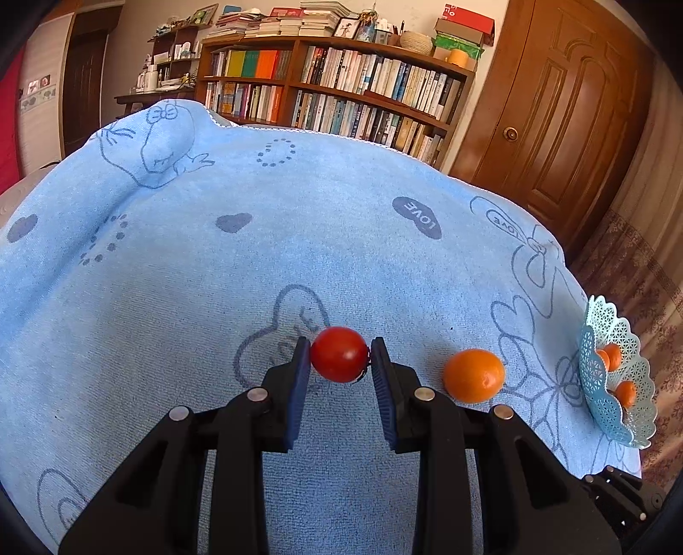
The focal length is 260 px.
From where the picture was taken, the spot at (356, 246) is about 0.228 metres away.
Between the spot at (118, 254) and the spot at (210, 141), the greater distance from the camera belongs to the spot at (210, 141).
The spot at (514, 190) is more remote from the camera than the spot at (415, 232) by 0.744 metres.
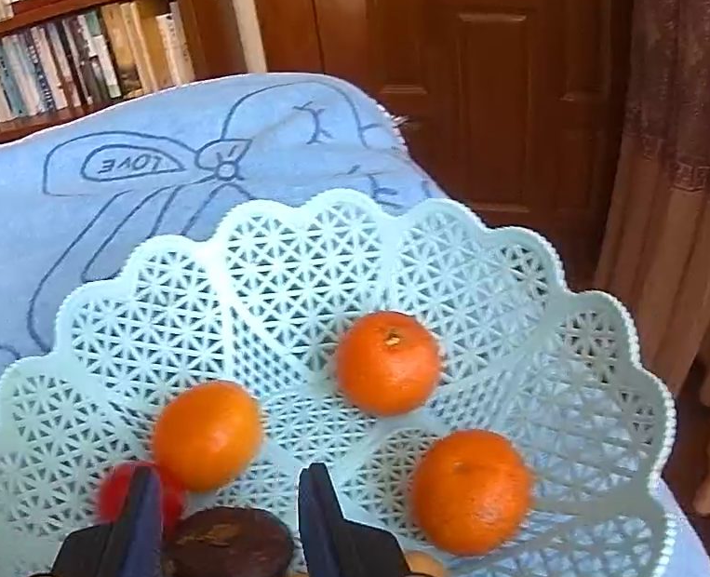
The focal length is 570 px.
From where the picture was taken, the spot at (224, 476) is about 0.181 metres away.
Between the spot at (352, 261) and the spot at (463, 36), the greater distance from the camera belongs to the spot at (463, 36).
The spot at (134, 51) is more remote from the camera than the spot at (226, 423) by 0.859 metres.
